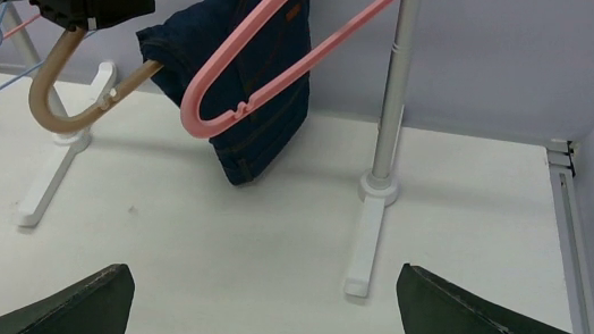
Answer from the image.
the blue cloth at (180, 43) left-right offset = Left 8.2 cm.
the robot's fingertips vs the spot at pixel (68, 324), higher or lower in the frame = Higher.
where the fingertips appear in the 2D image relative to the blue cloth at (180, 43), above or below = Below.
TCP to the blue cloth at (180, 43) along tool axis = 32.9 cm.
